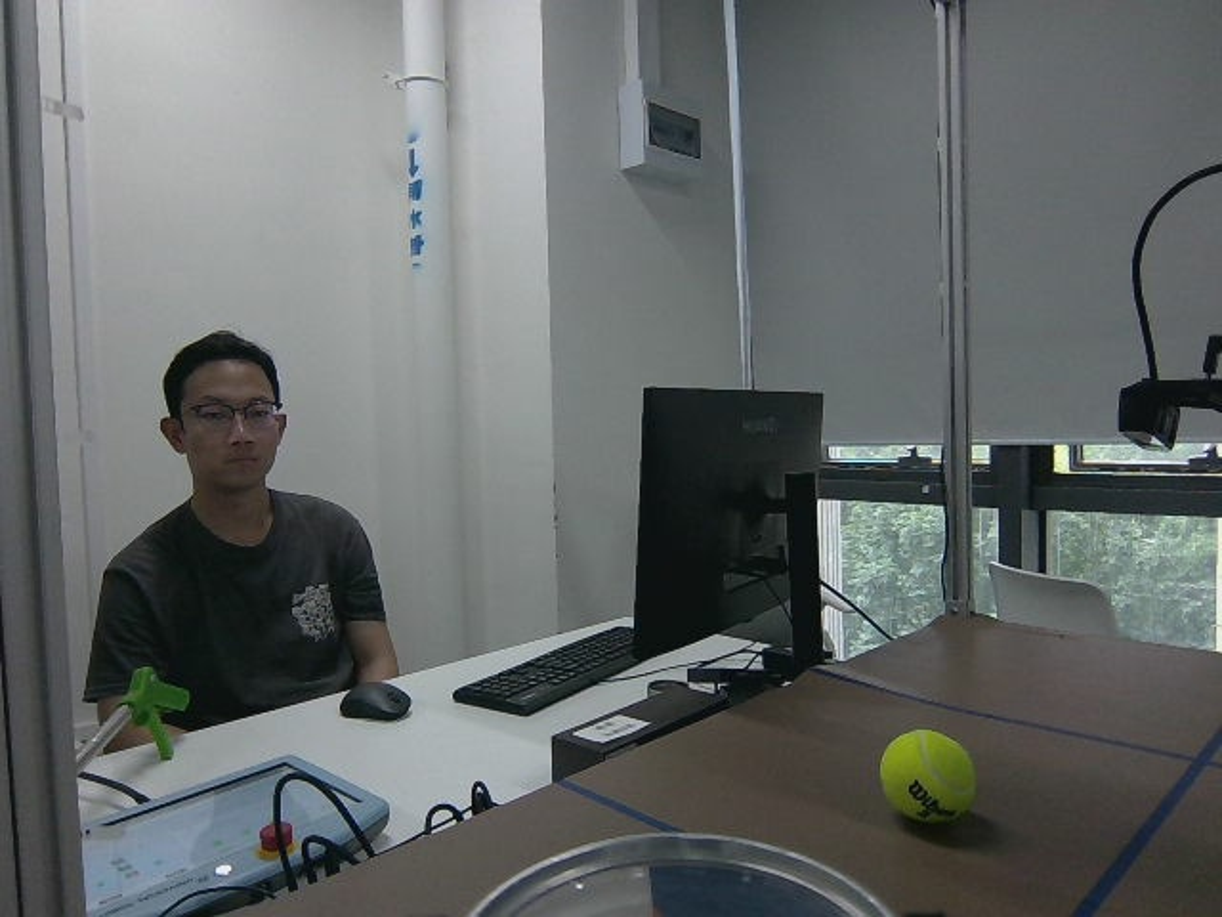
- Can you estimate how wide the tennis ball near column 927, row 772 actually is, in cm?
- 6.7 cm
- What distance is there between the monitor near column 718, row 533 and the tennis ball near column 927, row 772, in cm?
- 52.0 cm
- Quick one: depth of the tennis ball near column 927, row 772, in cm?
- 65.2 cm
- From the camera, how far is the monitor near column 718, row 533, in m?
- 1.145 m
